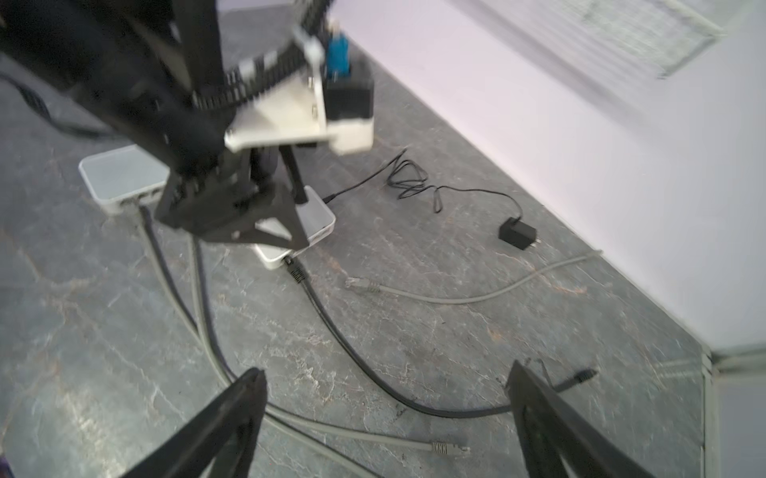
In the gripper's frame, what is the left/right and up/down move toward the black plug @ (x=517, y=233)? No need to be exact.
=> right: 22 centimetres / down: 12 centimetres
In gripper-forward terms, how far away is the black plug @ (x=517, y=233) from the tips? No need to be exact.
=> 33 centimetres
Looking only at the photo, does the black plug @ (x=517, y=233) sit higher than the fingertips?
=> yes
